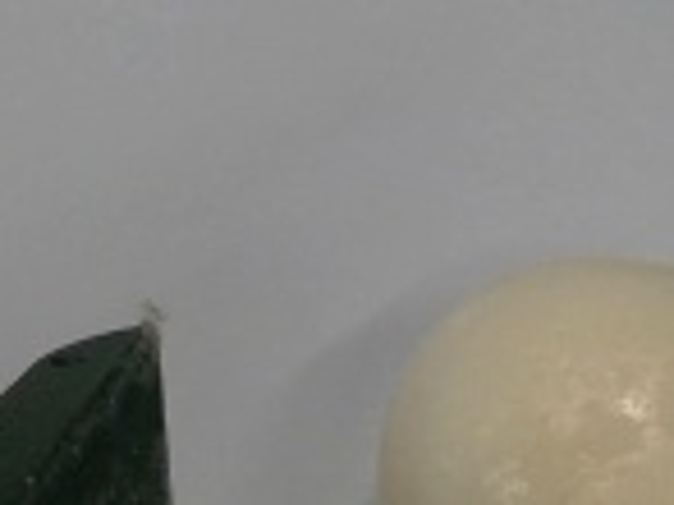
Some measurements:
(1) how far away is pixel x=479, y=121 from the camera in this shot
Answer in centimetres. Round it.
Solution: 21 cm.
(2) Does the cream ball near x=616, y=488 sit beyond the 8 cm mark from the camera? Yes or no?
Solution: Yes.
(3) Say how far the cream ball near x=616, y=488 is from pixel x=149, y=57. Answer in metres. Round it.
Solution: 0.14 m.
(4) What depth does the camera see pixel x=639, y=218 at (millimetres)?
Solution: 194 mm.
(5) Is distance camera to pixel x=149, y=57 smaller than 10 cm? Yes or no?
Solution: No.
